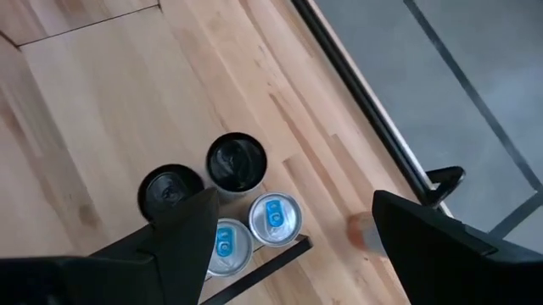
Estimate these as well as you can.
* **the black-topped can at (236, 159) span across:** 5.4 centimetres
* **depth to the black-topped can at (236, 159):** 24.7 centimetres
